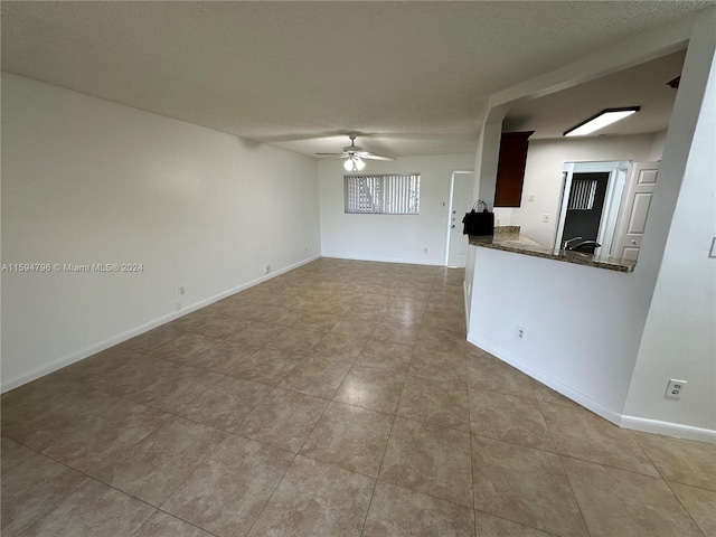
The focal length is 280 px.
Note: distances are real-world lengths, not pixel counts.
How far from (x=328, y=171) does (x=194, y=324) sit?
443 centimetres

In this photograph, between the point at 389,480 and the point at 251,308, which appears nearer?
the point at 389,480

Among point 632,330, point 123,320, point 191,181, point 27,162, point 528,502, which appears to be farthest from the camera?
point 191,181

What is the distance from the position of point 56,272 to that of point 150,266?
78cm

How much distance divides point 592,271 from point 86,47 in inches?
138

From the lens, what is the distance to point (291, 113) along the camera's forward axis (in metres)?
2.91

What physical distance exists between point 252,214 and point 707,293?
482 cm

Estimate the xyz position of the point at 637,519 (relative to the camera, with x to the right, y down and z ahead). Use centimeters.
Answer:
(130, 117, 129)

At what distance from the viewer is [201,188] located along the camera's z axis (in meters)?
3.61

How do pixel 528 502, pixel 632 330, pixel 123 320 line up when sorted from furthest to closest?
pixel 123 320
pixel 632 330
pixel 528 502

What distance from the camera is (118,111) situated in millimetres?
2631

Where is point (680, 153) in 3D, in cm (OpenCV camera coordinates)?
(171, -61, 146)

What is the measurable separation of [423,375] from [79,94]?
3.78 meters

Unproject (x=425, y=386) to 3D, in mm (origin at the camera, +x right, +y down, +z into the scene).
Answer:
(545, 950, 2229)

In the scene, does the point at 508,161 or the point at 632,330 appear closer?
the point at 632,330

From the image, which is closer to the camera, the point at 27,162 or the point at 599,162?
the point at 27,162

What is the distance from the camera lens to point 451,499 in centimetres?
138

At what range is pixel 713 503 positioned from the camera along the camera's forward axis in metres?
1.36

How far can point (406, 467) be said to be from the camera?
1.55m

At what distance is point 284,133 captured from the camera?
3799mm

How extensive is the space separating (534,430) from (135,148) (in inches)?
166

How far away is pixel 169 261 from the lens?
3.29 meters

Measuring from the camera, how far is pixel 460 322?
3.38 metres
